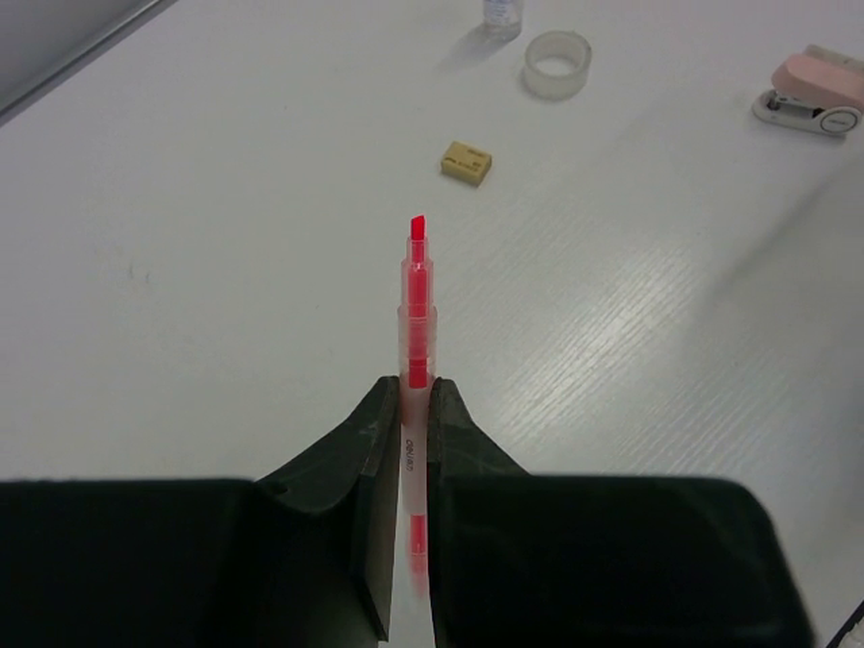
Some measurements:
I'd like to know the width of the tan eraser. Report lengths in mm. roughly 34 millimetres
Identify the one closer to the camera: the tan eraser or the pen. the pen
